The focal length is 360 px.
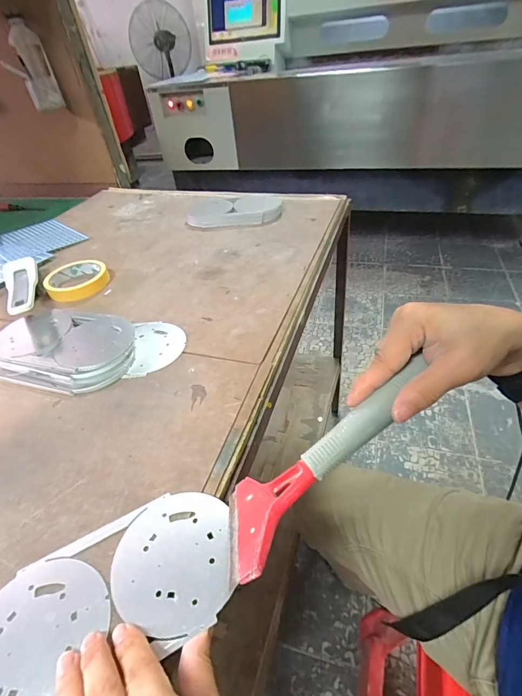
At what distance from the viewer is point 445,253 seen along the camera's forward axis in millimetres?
1896

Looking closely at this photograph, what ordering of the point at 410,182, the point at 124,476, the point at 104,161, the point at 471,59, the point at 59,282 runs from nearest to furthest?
the point at 124,476, the point at 59,282, the point at 104,161, the point at 471,59, the point at 410,182

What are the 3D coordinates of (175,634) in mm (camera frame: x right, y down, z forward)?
(-54, 180, 229)

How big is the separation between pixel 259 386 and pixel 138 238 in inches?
19.10

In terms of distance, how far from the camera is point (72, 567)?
268 millimetres

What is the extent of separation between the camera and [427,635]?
0.397 metres

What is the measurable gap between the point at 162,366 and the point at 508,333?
340mm

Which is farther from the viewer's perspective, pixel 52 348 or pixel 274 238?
pixel 274 238

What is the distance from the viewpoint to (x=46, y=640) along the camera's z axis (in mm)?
236

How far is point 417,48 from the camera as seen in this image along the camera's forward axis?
146.8 cm

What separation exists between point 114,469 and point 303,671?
790mm

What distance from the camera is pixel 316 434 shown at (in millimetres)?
937

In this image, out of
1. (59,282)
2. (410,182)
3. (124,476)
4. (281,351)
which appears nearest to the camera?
(124,476)

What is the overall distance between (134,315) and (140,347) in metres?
0.076

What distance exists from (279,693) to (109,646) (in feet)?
2.580

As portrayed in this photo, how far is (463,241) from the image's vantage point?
1.938 m

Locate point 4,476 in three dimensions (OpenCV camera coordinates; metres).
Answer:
(-0.236, 0.119, 0.335)

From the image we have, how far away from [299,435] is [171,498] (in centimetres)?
66.9

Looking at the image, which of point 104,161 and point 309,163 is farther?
point 309,163

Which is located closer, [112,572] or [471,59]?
[112,572]

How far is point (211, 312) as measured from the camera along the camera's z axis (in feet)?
1.660

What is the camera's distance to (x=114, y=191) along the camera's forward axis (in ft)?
3.112

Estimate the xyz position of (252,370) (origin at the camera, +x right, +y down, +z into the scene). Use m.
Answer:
(-0.010, 0.026, 0.410)
